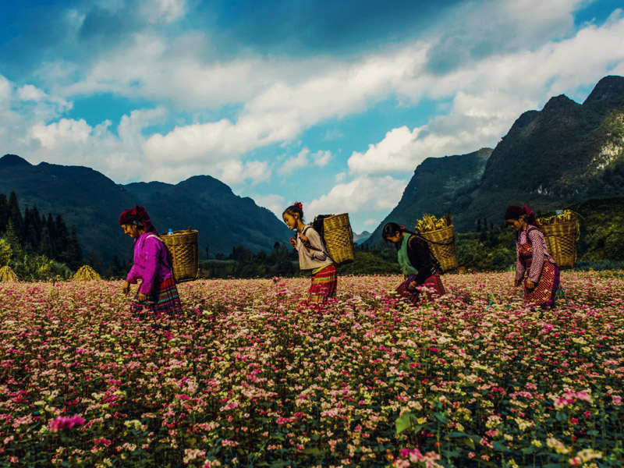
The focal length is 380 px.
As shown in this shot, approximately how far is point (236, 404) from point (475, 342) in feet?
12.4

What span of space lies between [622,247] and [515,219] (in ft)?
79.5

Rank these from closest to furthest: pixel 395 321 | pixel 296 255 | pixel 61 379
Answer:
pixel 61 379, pixel 395 321, pixel 296 255

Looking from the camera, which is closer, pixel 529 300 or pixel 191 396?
pixel 191 396

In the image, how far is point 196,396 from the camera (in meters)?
3.97

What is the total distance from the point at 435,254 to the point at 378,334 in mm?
3845

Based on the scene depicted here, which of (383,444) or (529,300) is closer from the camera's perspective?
(383,444)

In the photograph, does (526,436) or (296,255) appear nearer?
(526,436)

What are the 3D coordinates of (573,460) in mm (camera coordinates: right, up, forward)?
(1441, -1248, 2094)

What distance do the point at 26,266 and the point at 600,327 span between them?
2731cm

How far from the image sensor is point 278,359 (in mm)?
4609

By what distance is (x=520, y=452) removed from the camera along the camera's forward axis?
333cm

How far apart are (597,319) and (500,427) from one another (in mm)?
4283

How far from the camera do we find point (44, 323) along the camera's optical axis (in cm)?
672

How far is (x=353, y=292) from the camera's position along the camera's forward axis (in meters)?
9.91

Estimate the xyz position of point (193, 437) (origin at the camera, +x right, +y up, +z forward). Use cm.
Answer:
(-105, -181, 337)

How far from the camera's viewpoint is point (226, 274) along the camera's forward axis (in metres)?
38.5

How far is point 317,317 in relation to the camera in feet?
20.6

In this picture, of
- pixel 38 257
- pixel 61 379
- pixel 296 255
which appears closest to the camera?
pixel 61 379

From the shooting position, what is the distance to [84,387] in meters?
4.71

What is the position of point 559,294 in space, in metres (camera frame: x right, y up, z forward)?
(4.90, -1.20, 7.52)

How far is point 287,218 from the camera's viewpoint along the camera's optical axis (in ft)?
25.0

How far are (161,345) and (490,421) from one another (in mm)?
4227
